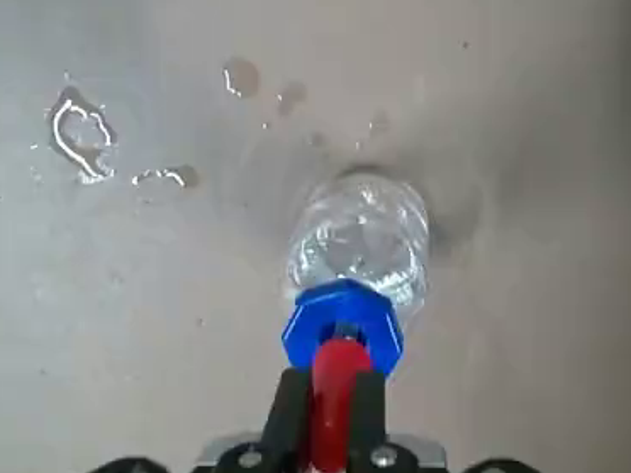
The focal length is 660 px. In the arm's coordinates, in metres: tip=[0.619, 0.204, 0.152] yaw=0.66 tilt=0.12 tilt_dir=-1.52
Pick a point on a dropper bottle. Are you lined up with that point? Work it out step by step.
Dropper bottle: pixel (358, 248)
Where the gripper would land: (350, 340)
Gap right in the image ≈ -0.001 m
Gap up in the image ≈ 0.011 m
Image right, in the arm's axes = (cos(yaw), sin(yaw)) = (cos(0.66), sin(0.66)) = (0.790, 0.613)
Image up, in the arm's axes = (-sin(yaw), cos(yaw)) = (-0.613, 0.790)
Move = gap right * image right + gap up * image up = -0.001 * (0.790, 0.613) + 0.011 * (-0.613, 0.790) = (-0.008, 0.008) m
Target = tip + move = (0.619, 0.204) + (-0.008, 0.008) = (0.611, 0.212) m
Distance to move = sqrt((-0.008)^2 + 0.008^2) = 0.011 m
Lined up (within 0.02 m)? 0.011 < 0.02, so yes
